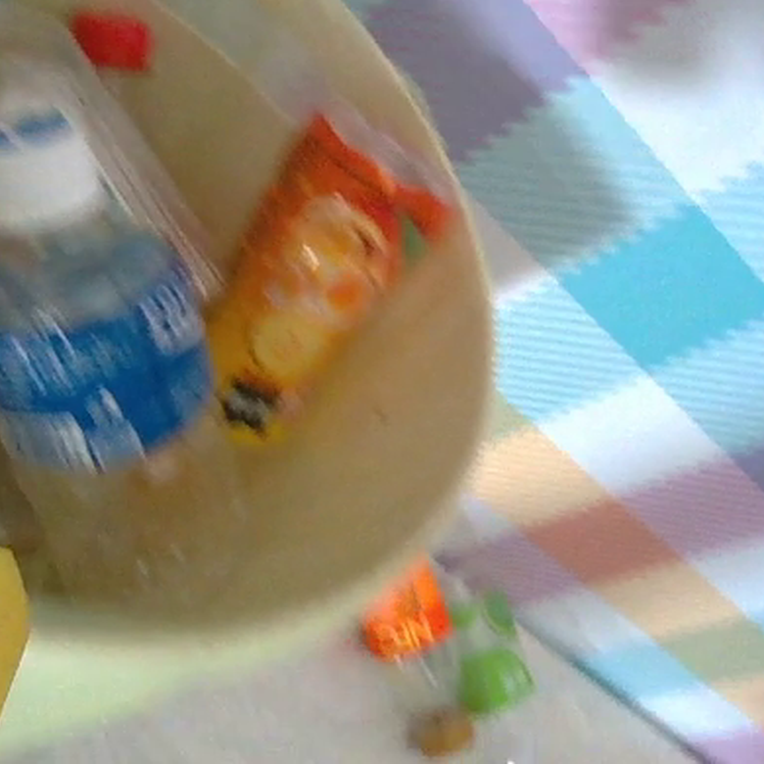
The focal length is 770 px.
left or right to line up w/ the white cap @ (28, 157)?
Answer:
Relative to my fingers, the white cap @ (28, 157) is on my left.
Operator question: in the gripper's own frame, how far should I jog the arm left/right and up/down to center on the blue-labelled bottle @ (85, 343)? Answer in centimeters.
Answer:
The in-plane displacement from the gripper axis to the blue-labelled bottle @ (85, 343) amounts to 8.2 centimeters left and 2.5 centimeters down.
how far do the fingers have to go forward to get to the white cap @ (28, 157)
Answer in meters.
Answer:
The approach depth from the fingertips to the white cap @ (28, 157) is about 0.116 meters.
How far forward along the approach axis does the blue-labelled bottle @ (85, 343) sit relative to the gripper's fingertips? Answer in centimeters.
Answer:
In the pointing direction, the distance still to close between the jaws and the blue-labelled bottle @ (85, 343) is 10.4 centimeters.
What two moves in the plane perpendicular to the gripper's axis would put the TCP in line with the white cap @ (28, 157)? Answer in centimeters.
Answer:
To line the gripper up with the white cap @ (28, 157) in its own frame, it should move 9.2 centimeters left and 2.1 centimeters up.
